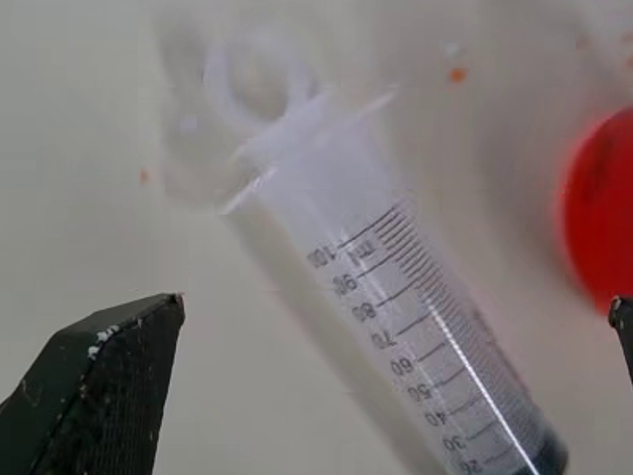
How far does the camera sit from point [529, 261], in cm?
21.3 cm
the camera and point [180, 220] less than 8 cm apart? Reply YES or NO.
NO
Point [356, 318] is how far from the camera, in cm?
18.2 cm
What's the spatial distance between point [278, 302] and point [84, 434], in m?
0.115 m
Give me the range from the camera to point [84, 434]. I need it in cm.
6.6 cm
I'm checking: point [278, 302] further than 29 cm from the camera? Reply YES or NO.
NO
